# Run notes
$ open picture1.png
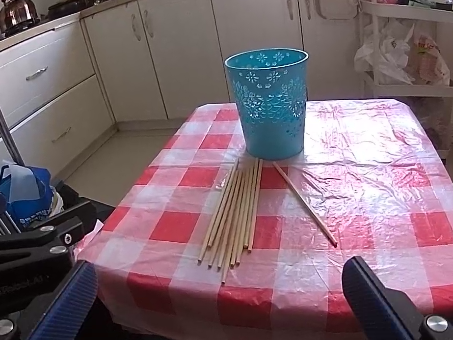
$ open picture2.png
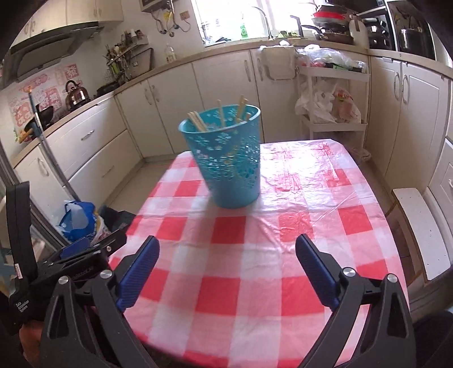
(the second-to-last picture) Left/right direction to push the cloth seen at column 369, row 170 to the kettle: left.
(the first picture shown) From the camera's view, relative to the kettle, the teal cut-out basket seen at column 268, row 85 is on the right.
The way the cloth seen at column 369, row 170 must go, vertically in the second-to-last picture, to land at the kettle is up.
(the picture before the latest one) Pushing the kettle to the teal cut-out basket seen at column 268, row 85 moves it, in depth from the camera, closer
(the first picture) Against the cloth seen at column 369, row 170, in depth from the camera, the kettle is farther.
